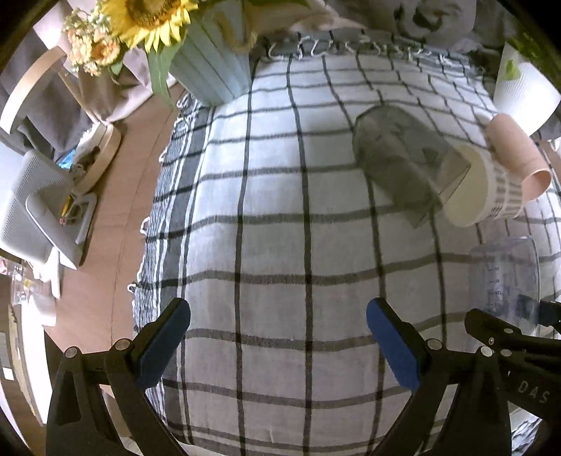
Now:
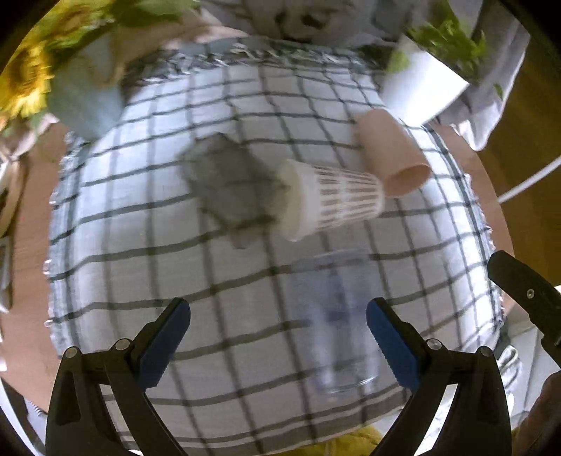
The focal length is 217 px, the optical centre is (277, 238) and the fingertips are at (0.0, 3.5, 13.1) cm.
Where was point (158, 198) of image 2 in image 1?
[311, 163]
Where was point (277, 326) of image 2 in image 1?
[438, 318]
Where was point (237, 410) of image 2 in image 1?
[367, 415]
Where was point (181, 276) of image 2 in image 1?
[342, 252]
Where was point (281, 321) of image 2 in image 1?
[441, 312]
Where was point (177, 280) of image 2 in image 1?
[335, 255]
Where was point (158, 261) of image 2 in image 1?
[312, 232]
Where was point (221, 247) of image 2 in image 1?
[388, 225]
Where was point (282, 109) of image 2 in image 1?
[422, 102]
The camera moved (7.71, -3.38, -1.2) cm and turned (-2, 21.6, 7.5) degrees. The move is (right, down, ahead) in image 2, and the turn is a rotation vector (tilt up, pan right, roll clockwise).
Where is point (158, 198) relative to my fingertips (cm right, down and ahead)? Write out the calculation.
Same point in image 1: (311, 163)
Lens distortion: too large to triangulate
Depth ≈ 20.1 cm
Right of the camera ≈ -12.6 cm
Down from the camera ≈ -4.2 cm
Offset = (right, down, depth) − fingertips = (-12.6, -4.2, 20.1) − (0.0, 3.5, 13.1) = (-12.6, -7.7, 7.0) cm
Between the fingers? no
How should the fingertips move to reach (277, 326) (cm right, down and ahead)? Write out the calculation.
Same point in image 1: (438, 318)
Lens distortion: too large to triangulate
Depth ≈ 18.3 cm
Right of the camera ≈ 0.0 cm
Down from the camera ≈ 7.9 cm
Offset = (right, down, depth) − fingertips = (0.0, 7.9, 18.3) − (0.0, 3.5, 13.1) = (0.0, 4.4, 5.2) cm
Between the fingers? no
